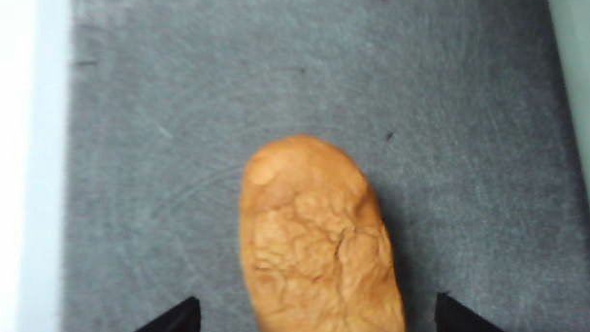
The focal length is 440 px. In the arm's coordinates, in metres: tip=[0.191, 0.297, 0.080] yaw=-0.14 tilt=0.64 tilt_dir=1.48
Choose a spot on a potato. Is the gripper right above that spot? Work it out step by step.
Potato: pixel (321, 274)
Where the gripper would land: (321, 311)
Gap right in the image ≈ -0.001 m
Gap up in the image ≈ 0.012 m
Image right, in the arm's axes = (cos(yaw), sin(yaw)) = (cos(-0.14), sin(-0.14)) = (0.990, -0.140)
Image up, in the arm's axes = (-sin(yaw), cos(yaw)) = (0.140, 0.990)
Move = gap right · image right + gap up · image up = -0.001 · (0.990, -0.140) + 0.012 · (0.140, 0.990) = (0.001, 0.012) m
Goal = tip + move = (0.191, 0.297) + (0.001, 0.012) = (0.192, 0.309) m
Distance to move = √(0.001² + 0.012²) = 0.012 m
Lined up (within 0.02 m)? 0.012 < 0.02, so yes
